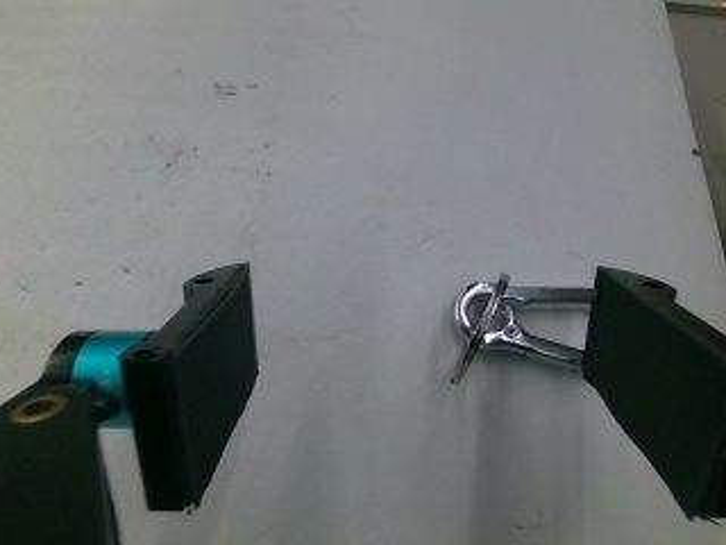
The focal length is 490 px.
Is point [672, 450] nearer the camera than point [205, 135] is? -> yes
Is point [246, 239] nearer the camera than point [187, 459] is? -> no
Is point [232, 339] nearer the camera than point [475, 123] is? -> yes
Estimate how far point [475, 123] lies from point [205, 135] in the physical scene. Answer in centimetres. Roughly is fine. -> 9
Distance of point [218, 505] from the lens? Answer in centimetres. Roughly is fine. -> 12
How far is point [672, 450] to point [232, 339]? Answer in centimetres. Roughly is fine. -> 8
